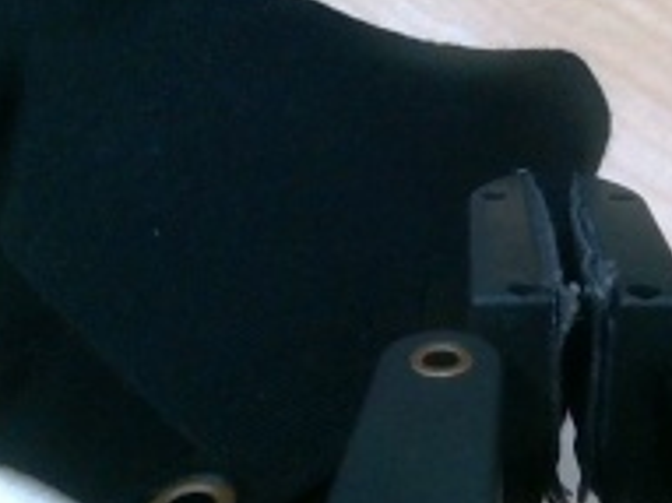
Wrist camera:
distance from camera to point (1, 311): 25.5 centimeters
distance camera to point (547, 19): 28.9 centimeters
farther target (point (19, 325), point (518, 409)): point (19, 325)
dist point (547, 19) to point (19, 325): 21.4 centimeters
